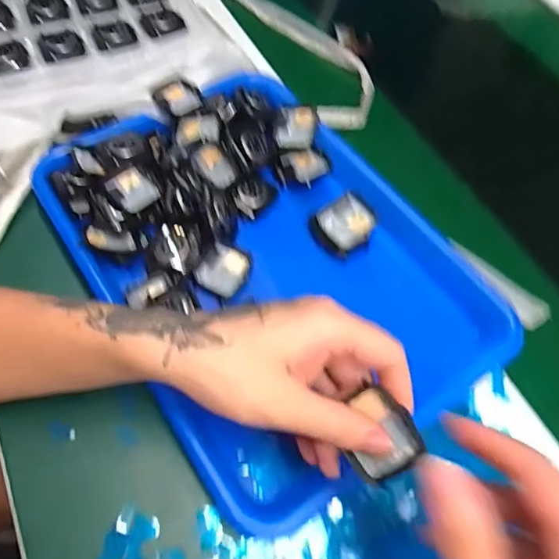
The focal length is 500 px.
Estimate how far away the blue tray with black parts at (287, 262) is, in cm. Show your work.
Endpoints: (53, 149), (322, 509)
Physical size ≈ 35.5 cm
Size in the image = √((322 - 53)² + (509 - 149)²) = 449 px
Distance from the camera = focal length · physical size / size in the image = 500 · 35.5 / 449 = 39.5 cm
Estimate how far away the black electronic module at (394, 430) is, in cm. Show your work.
Endpoints: (376, 385), (376, 482)
Physical size ≈ 5.0 cm
Size in the image = 482 - 385 = 97 px
Distance from the camera = focal length · physical size / size in the image = 500 · 5.0 / 97 = 25.8 cm
